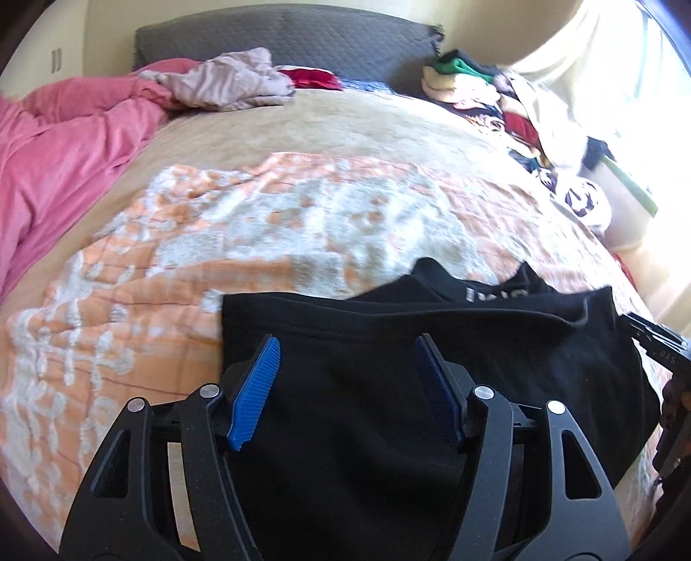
<question>Less than 200 mm from the camera: is that where the spot at (312, 442) is?</question>
<answer>yes</answer>
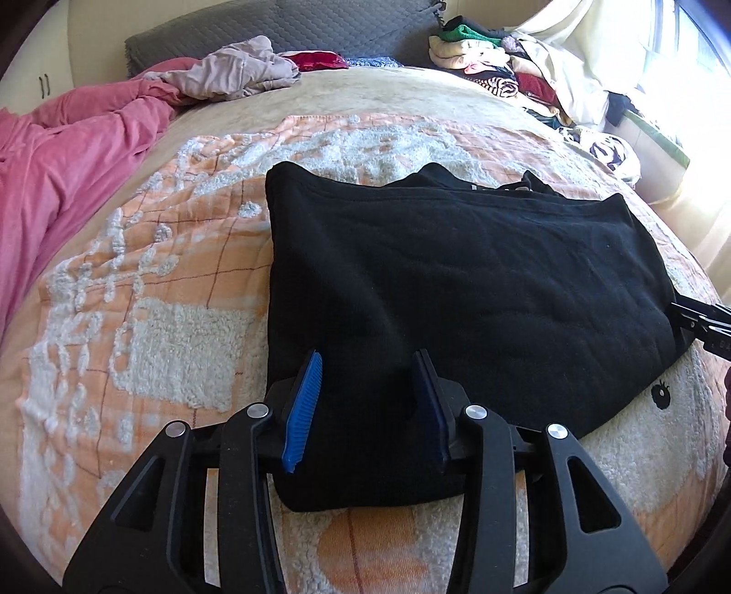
<question>Less than 300 mm from the camera: is that where the spot at (212, 285) is?</question>
<answer>yes</answer>
